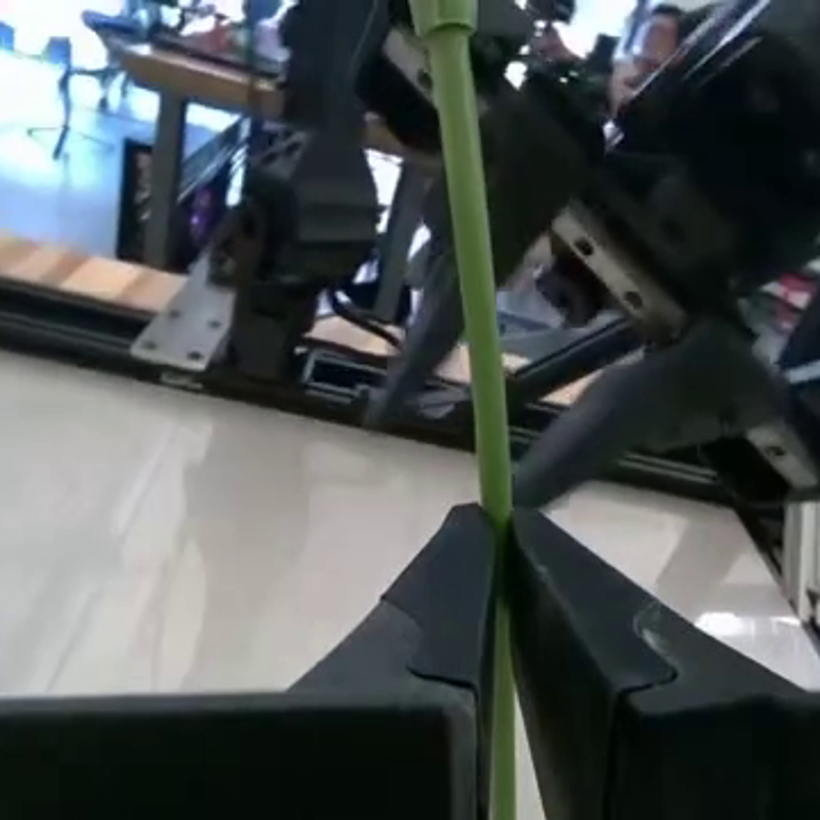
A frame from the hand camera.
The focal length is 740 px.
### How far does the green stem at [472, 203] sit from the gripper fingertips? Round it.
5 cm

